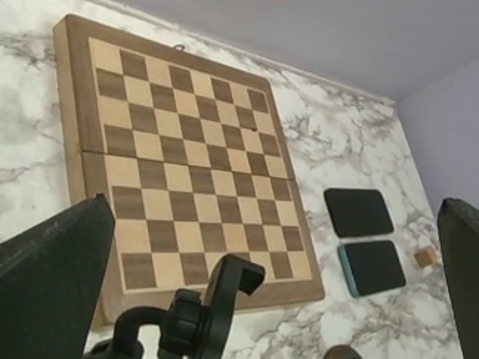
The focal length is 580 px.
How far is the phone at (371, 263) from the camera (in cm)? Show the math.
Physical size ≈ 7.0 cm
Edge pixels: (366, 241), (378, 292)
Size in pixels = √((378 − 366)² + (292 − 241)²) = 52 px
Depth = focal length × physical size ÷ size in pixels = 580 × 7.0 ÷ 52 = 78.1 cm
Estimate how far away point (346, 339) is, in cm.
69.6
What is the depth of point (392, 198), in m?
0.94
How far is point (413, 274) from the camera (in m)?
0.89
